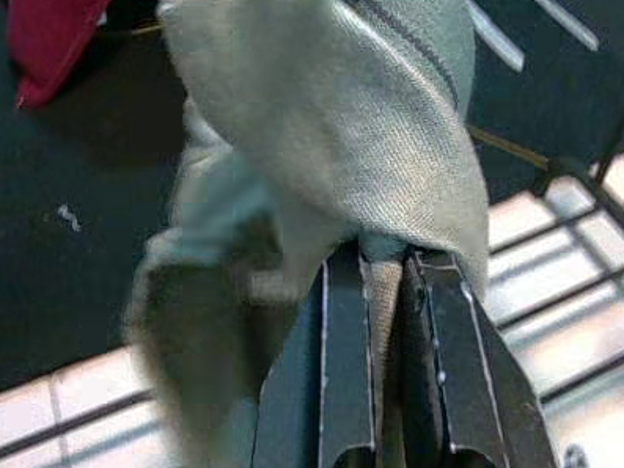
Prompt: Give me the depth of the spot at <414, 464>. [inches]
Response: 3.1 in.

Prompt: From the camera, how far is the grey cloth seen at <334, 68> in inches?
Response: 3.6 in.

Prompt: Has the spot at <245, 124> got more than 8 in of space between it and the camera?
Response: No.

